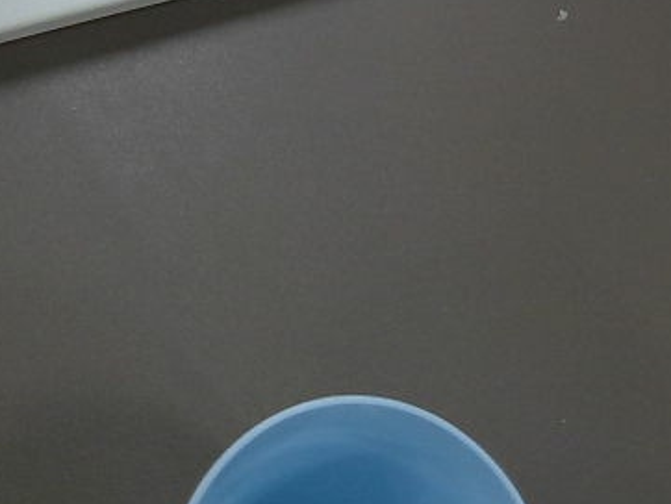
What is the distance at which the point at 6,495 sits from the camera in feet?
0.752

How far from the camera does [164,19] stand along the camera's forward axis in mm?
300

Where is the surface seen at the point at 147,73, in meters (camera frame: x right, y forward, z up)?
(-0.064, 0.290, 0.061)

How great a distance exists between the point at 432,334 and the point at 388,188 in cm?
5.4

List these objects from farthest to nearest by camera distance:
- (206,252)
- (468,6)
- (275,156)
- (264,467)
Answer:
(468,6), (275,156), (206,252), (264,467)

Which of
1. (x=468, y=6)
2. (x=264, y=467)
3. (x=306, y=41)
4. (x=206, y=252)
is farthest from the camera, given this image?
(x=468, y=6)

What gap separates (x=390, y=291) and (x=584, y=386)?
0.241 feet

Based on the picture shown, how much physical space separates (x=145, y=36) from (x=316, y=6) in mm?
66

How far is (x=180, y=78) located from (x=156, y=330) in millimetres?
90

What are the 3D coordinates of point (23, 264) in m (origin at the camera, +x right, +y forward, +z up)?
(-0.091, 0.254, -0.003)

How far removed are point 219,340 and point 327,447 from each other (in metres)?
0.072

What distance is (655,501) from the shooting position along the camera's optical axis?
0.923ft

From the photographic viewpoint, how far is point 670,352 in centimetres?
30.6

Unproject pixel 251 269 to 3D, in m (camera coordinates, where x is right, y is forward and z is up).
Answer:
(-0.027, 0.273, -0.005)

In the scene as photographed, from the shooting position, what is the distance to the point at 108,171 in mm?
272

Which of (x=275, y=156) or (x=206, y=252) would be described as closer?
(x=206, y=252)

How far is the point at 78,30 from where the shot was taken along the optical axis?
28.8 cm

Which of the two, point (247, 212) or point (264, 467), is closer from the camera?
point (264, 467)

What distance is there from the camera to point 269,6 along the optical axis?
31.5 cm

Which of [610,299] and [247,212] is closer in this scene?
[247,212]

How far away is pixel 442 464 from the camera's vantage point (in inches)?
7.55

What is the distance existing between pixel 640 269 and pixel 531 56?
9.5 centimetres

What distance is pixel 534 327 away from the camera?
0.294m
